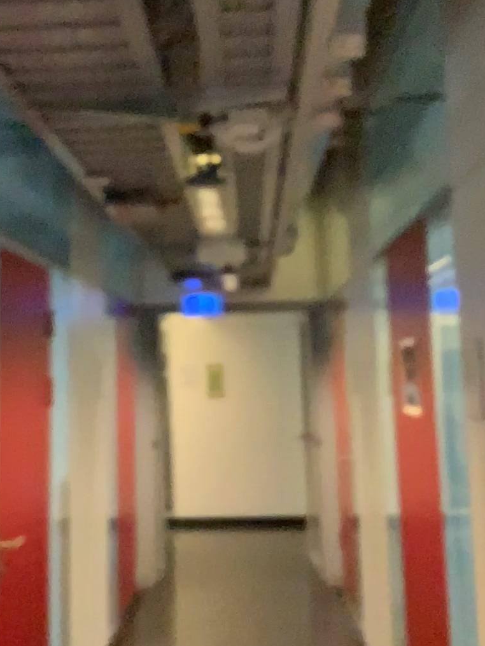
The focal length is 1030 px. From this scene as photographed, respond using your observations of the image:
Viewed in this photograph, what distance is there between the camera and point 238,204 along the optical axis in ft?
13.3

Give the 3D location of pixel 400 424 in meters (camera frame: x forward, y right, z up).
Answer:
(4.08, 0.61, -0.39)

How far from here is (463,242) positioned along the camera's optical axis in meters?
2.94

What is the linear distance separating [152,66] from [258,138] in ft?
2.36

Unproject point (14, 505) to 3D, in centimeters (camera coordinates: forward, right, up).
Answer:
(382, -83, -66)

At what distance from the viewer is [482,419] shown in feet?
9.12

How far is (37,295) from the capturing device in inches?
169

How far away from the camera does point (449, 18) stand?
2952 millimetres

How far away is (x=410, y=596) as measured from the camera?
399cm

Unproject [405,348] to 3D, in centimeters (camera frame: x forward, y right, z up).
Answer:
(404, 63, -9)

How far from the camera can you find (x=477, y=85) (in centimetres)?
264

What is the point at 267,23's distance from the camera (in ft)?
6.68

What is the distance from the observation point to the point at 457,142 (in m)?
2.92
